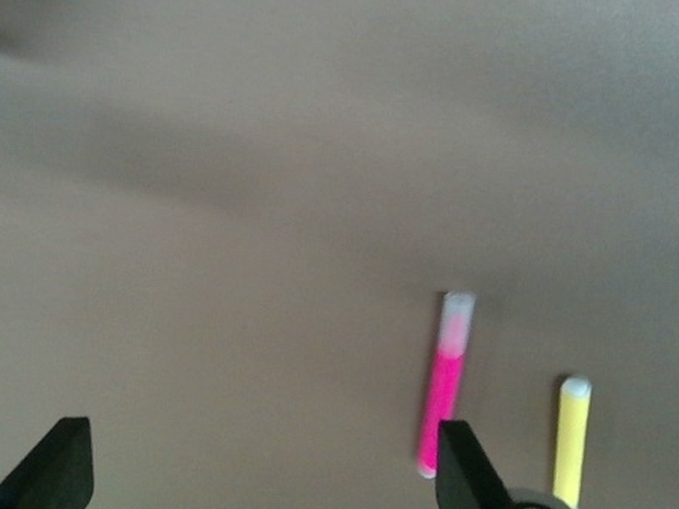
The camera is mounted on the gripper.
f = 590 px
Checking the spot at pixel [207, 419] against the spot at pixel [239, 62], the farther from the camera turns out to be the spot at pixel [207, 419].
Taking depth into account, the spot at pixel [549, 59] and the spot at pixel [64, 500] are 25 centimetres apart.
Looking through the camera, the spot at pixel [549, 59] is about 27 centimetres away.
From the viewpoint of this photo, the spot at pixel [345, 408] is 37 centimetres away.
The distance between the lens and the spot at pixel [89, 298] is 34 centimetres.
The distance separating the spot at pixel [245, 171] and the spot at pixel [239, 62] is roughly 5 centimetres.
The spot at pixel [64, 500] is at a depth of 13 centimetres.
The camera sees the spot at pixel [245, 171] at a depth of 30 centimetres.
